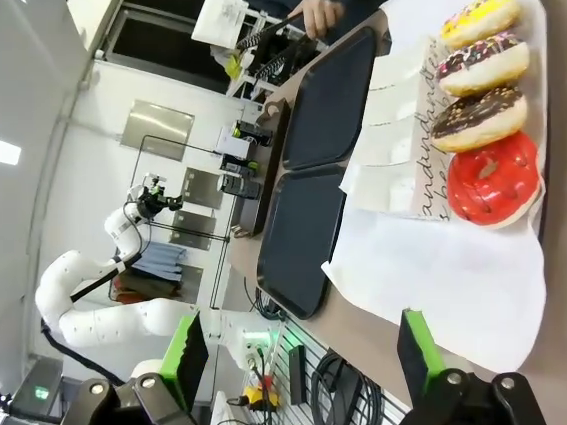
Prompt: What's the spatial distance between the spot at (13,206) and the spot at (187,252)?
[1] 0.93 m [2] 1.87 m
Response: [2] 1.87 m

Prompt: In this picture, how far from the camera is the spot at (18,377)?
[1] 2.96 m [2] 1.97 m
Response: [1] 2.96 m

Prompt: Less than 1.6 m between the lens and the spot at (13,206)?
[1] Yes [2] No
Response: [2] No

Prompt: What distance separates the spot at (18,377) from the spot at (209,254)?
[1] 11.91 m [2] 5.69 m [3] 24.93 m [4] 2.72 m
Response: [4] 2.72 m

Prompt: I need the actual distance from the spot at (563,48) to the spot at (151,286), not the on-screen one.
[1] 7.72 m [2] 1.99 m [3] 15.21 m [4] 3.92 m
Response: [4] 3.92 m

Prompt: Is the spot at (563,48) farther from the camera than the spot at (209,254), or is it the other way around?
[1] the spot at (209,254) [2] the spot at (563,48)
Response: [1] the spot at (209,254)

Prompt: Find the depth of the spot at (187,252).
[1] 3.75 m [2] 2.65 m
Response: [1] 3.75 m

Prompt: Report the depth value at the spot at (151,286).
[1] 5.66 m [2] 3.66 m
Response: [2] 3.66 m

